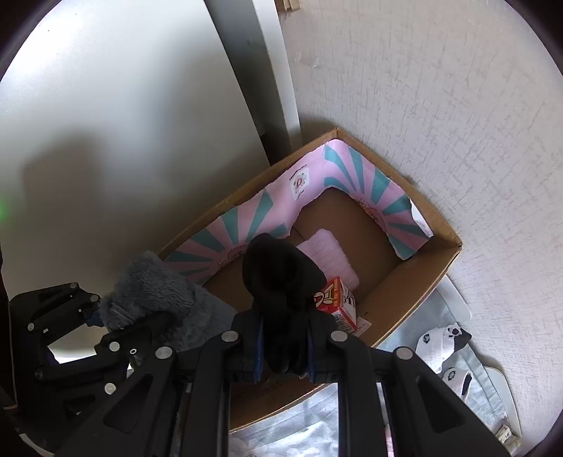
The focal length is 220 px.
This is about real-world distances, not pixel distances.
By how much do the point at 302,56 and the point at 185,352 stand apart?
0.242 meters

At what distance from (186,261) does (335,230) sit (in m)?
0.173

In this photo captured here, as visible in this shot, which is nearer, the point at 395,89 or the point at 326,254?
the point at 395,89

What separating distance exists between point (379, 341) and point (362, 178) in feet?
0.522

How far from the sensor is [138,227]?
19.6 cm

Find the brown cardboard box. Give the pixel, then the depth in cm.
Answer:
(415, 281), 15.5 cm

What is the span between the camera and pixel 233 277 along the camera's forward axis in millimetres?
256

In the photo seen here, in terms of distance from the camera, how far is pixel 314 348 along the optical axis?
0.236ft

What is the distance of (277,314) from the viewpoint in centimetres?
8.9

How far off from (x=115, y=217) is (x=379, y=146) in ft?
0.855

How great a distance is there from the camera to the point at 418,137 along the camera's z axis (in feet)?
0.404

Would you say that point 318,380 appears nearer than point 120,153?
Yes

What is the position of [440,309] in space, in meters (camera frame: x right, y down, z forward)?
(0.195, 0.088, 0.197)

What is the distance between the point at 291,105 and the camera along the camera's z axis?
192 millimetres

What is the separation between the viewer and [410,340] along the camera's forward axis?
19.8 centimetres

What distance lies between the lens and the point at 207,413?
0.040 m

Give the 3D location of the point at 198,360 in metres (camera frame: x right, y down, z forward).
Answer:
(-0.028, 0.042, 0.061)

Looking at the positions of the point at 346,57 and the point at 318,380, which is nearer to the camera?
the point at 318,380
